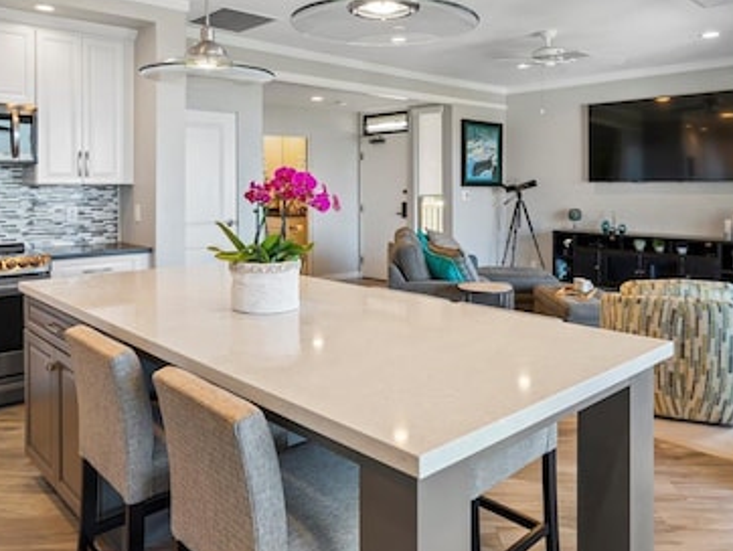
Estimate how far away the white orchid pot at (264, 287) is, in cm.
207.0
